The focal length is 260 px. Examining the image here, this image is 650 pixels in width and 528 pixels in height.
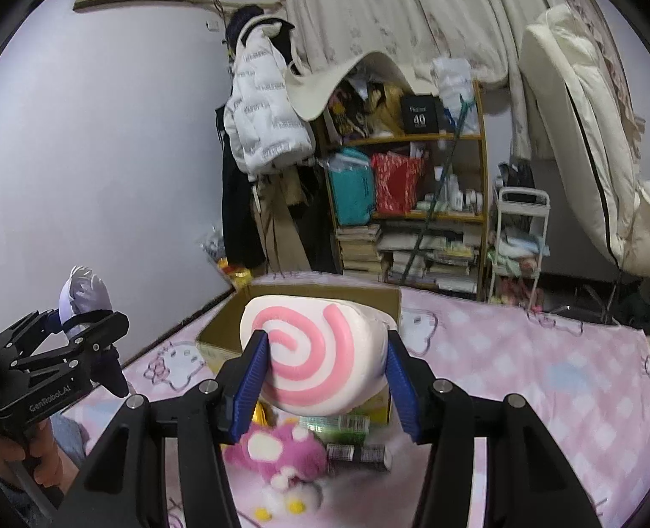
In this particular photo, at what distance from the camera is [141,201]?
979 mm

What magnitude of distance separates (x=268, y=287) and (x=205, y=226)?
105.1 centimetres

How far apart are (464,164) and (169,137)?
4.665 feet

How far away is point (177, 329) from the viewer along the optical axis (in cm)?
120.4

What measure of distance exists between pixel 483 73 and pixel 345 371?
126.6cm

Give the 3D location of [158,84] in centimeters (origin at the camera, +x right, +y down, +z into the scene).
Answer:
(-83.9, -90.9, 87.9)

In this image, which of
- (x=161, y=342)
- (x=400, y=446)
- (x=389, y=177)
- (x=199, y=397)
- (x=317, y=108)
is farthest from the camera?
(x=161, y=342)

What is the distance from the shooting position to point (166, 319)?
45.40 inches

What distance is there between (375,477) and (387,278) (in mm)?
1028

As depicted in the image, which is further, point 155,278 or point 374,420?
point 155,278

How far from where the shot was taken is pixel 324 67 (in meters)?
1.06

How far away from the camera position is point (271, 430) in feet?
0.76

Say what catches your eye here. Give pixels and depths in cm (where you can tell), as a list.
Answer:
- pink plush (280, 462): 19.4 cm
- cushion (314, 356): 9.8 cm
- box (323, 292)
- green packet (340, 422): 24.1 cm
- dark tube (361, 452): 20.9 cm

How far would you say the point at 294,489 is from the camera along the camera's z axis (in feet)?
0.60

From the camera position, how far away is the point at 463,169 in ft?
3.37

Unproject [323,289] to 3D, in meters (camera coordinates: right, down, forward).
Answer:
(-0.002, 0.036, 0.370)

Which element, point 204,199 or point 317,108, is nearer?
point 317,108

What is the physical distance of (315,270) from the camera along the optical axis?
4.327ft
